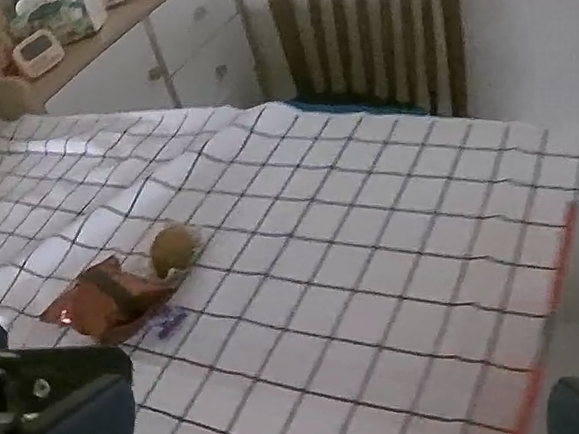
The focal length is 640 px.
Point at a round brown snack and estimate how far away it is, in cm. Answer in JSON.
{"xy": [173, 246], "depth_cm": 53.8}
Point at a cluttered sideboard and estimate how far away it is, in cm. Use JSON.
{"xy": [98, 17], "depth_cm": 102.1}
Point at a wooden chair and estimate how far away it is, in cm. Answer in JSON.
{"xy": [365, 26], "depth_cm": 126.0}
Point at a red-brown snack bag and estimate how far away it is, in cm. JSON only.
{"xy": [107, 304], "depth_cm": 47.0}
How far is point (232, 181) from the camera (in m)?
0.633
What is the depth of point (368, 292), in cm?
48.8
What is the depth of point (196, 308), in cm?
51.2
